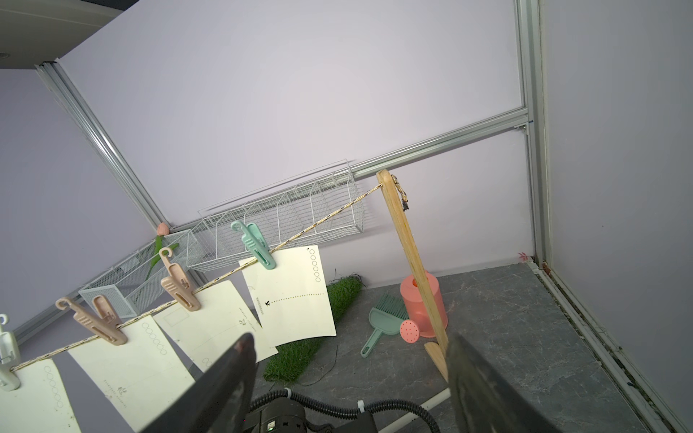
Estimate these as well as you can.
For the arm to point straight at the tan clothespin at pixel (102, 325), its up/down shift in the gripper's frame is 135 millimetres down.
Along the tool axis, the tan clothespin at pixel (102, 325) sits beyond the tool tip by 119 millimetres.
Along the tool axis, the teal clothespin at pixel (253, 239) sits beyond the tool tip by 173 millimetres.
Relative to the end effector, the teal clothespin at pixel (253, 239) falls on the left.
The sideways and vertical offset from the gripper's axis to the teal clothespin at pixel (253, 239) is 111 millimetres to the left and 65 millimetres down.
